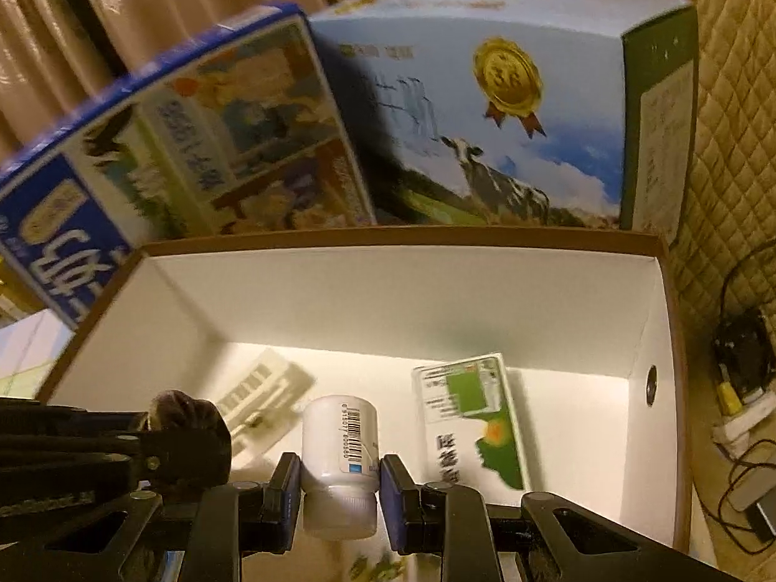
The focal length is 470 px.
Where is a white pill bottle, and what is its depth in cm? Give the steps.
Position in the image: (340, 453)
Opposite edges: (339, 395), (339, 540)
Size in the image = 540 − 395 = 145 px
Physical size ≈ 4.5 cm
Depth = focal length × physical size / size in the image = 470 × 4.5 / 145 = 14.6 cm
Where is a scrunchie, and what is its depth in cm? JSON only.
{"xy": [185, 415], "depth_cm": 18.5}
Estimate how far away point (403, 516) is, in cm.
10.1
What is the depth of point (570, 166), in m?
0.22
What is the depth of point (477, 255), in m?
0.23
